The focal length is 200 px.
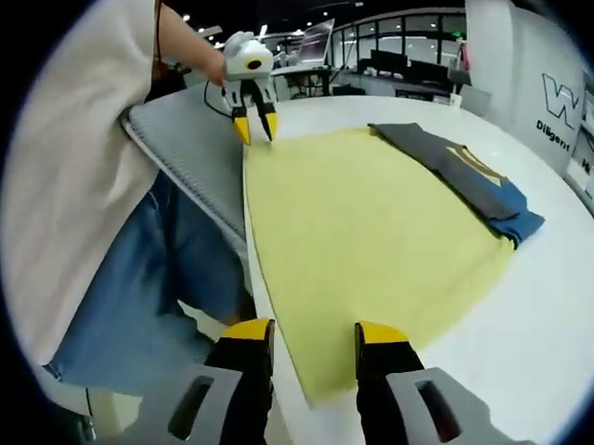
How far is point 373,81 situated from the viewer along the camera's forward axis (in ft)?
6.447

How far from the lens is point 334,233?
183 mm

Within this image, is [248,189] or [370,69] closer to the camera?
[248,189]

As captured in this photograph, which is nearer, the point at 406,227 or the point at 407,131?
the point at 406,227

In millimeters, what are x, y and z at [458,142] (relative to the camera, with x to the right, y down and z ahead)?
(375, -194, 338)

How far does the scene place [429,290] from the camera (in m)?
0.128

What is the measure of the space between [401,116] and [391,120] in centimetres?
7.6

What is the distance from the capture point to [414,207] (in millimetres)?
196

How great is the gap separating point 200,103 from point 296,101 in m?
0.440

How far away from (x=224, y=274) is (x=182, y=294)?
95mm

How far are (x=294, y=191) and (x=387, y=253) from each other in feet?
0.412

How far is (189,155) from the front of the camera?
18.4 cm

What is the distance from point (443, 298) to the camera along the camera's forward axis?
121 millimetres

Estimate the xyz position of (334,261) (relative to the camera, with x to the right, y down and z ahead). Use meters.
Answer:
(0.031, 0.032, 0.161)

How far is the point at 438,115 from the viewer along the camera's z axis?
20.50 inches

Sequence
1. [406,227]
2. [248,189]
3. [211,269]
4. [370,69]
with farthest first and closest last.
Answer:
[370,69] > [211,269] > [248,189] > [406,227]

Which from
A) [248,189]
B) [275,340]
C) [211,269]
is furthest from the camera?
[211,269]

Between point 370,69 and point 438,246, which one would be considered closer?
point 438,246

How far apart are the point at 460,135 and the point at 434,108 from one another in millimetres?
394

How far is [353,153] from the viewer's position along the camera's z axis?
0.970 feet

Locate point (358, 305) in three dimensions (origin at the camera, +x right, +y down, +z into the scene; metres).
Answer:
(0.043, 0.059, 0.132)

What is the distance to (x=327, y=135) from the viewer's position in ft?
1.178

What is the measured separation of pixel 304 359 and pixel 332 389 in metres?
0.027
